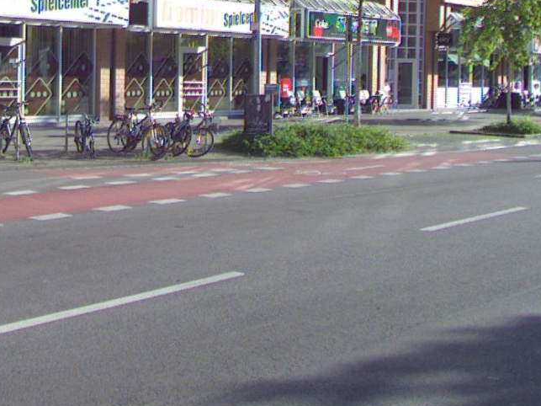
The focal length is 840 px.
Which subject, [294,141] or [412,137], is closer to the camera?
[294,141]

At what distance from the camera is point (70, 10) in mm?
20772

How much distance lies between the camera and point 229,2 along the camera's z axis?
85.4ft

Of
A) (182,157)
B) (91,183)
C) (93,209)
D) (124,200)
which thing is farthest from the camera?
(182,157)

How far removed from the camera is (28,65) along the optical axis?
21.7 metres

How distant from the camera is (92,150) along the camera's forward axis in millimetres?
16087

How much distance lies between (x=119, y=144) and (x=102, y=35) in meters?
6.38

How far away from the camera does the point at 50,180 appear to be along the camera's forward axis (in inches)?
484

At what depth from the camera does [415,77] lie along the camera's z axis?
4083 cm

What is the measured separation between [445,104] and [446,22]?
374 cm

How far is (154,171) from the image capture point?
14.2 m

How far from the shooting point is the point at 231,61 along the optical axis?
28.6 metres

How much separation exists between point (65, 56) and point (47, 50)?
2.74 metres

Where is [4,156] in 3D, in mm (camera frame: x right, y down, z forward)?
(-4882, -747, 15137)

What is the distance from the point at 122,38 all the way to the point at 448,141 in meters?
9.18

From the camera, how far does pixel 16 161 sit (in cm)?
1466

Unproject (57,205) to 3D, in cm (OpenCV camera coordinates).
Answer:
(-251, 8, 992)

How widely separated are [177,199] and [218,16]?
15.8 metres

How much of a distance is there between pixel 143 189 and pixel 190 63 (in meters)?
15.9

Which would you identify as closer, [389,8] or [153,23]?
[153,23]

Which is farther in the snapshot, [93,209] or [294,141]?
[294,141]

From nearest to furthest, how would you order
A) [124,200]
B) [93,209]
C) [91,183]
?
[93,209], [124,200], [91,183]

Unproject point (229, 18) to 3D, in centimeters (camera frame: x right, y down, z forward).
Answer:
(-121, -544, 2610)
